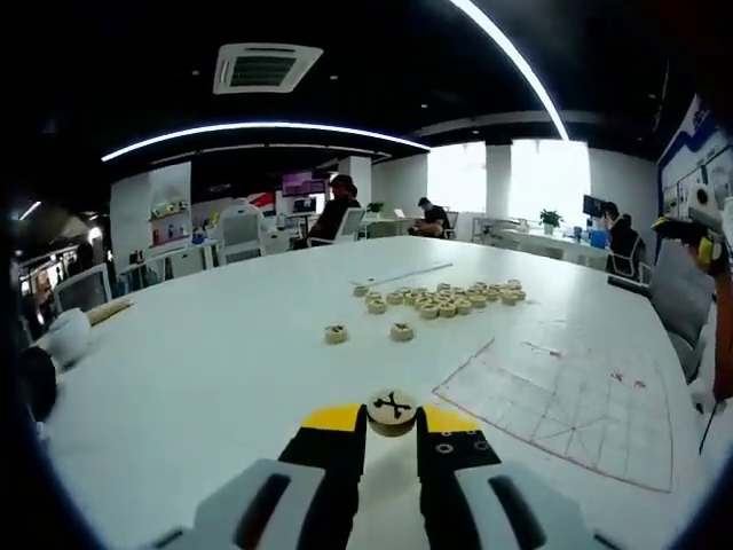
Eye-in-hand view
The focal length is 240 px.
<question>Please tell me whether the white table near (206,367) or the thin chessboard sheet near (573,395) is farther from the camera.</question>
<answer>the white table</answer>
<question>Given the spot at (481,368) and the spot at (499,417), return the one farther from the camera.</question>
<answer>the spot at (481,368)</answer>
<question>In terms of depth, which comes first from the camera: the spot at (426,134) or the spot at (290,130)?</question>
<answer>the spot at (290,130)</answer>
<question>Could you check if the spot at (294,289) is closer to the camera than 26 cm?</question>
<answer>nope</answer>
<question>What's the camera's distance to the spot at (219,414) in cm? A rough figure will do.</question>
<answer>about 15 cm</answer>
<question>If I'm looking through this camera, how far away is the spot at (465,209) in cm? A rough figure will do.</question>
<answer>about 495 cm</answer>
